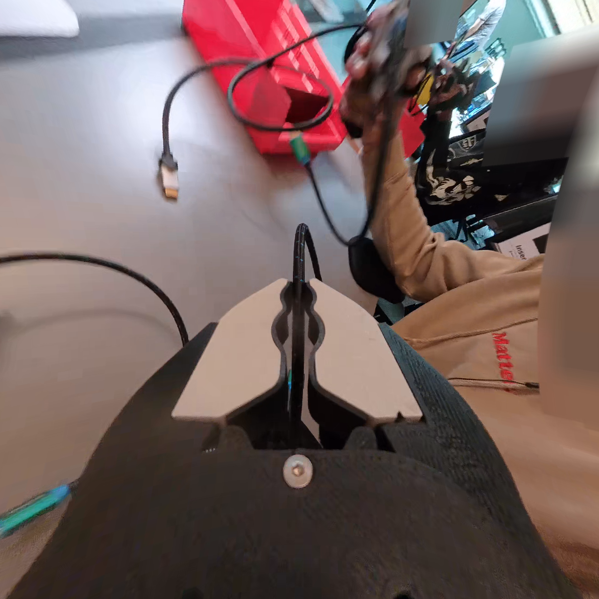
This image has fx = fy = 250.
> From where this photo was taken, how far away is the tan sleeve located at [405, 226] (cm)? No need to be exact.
About 46 cm from the camera.
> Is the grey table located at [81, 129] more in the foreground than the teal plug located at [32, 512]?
no
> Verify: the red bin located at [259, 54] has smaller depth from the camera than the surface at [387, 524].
no
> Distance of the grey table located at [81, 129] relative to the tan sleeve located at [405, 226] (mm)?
I'd say 475 mm.
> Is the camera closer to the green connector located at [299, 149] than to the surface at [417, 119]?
yes
